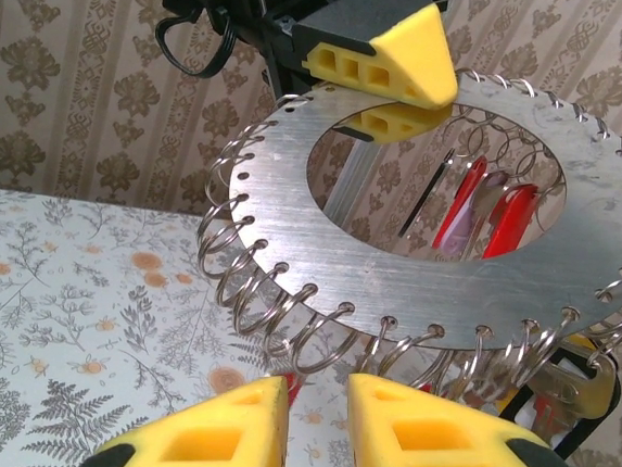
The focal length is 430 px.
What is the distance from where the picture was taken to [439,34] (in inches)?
6.60

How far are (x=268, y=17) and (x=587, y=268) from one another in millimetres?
159

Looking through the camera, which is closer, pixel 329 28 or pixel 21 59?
pixel 329 28

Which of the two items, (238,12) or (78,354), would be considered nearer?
(238,12)

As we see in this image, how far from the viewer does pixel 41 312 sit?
0.425 meters

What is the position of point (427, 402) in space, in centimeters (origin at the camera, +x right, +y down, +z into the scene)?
(2.0, 3.0, 7.4)

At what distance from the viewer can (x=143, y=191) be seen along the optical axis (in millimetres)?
757

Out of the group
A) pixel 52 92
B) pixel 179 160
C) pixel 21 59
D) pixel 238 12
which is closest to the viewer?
pixel 238 12

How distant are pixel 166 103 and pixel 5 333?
43.3 centimetres

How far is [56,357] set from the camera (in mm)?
388

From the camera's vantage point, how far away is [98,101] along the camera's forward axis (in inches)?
25.39

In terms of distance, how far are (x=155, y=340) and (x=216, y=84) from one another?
17.60 inches

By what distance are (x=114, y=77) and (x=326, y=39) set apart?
0.577 metres

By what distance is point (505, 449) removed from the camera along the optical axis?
60mm

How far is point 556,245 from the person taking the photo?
4.55 inches

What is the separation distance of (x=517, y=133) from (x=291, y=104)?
9.1 centimetres

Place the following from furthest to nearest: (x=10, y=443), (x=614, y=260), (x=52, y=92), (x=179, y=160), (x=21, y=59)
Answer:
(x=179, y=160) > (x=52, y=92) > (x=21, y=59) > (x=10, y=443) > (x=614, y=260)

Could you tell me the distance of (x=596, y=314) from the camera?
0.102m

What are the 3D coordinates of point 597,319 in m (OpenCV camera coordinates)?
(0.069, 0.021, 0.101)

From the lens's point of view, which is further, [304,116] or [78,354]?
[78,354]

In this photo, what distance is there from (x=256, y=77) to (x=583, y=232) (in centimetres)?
69.4

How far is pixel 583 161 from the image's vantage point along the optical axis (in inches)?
5.51

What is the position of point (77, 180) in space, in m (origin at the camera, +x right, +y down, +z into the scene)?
(-0.384, -0.087, 0.695)
